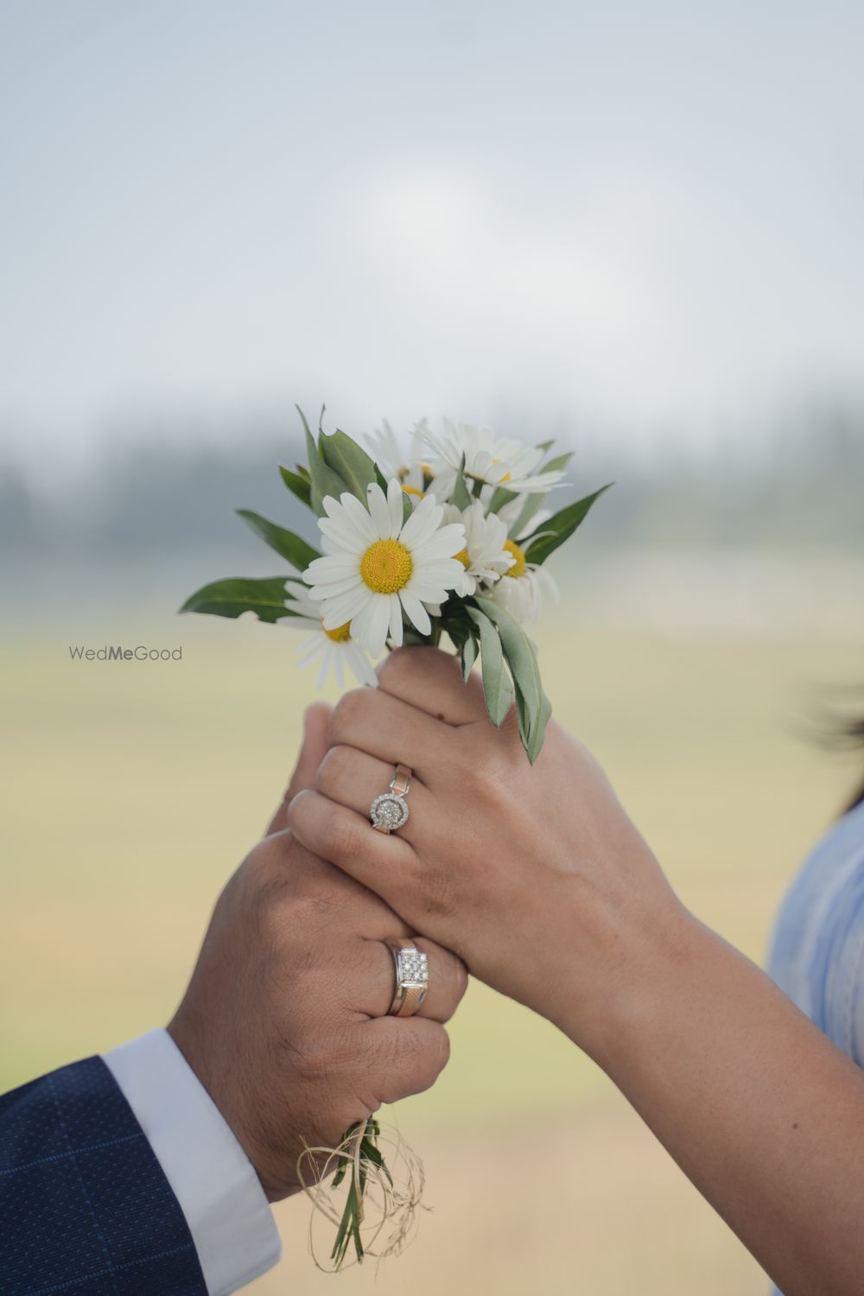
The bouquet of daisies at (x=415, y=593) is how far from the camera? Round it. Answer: 46 cm
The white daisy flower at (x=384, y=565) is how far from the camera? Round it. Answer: 47 cm
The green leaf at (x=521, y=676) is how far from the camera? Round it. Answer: 46 cm
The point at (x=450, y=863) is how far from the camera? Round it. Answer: 48 cm
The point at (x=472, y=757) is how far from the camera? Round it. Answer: 48 cm
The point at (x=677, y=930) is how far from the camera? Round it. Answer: 47 cm
